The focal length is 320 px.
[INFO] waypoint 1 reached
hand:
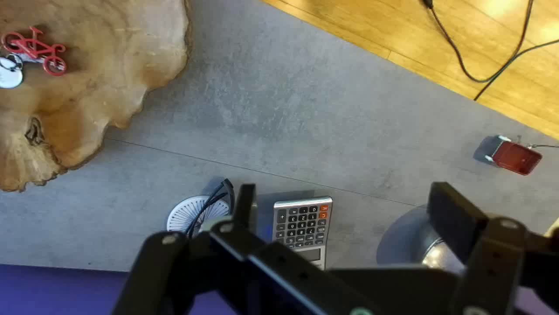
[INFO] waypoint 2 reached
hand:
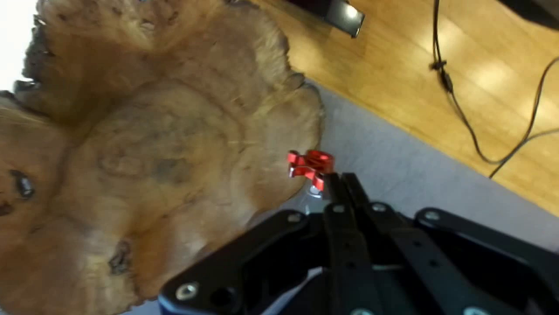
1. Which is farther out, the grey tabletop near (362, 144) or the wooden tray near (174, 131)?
grey tabletop
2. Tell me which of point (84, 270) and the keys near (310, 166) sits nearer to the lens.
keys near (310, 166)
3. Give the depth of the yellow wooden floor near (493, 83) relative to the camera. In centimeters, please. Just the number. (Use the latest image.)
142
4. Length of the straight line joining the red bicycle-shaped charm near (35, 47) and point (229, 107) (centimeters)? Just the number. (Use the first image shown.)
22
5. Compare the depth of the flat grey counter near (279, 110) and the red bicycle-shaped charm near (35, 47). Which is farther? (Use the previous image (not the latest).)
flat grey counter
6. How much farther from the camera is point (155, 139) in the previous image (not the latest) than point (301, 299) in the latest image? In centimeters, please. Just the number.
34
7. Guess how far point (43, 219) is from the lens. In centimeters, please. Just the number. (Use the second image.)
26
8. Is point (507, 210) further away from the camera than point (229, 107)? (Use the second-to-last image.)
Yes
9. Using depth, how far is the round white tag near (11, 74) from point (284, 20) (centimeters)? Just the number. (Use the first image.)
31
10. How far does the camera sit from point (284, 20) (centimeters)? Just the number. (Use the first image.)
41
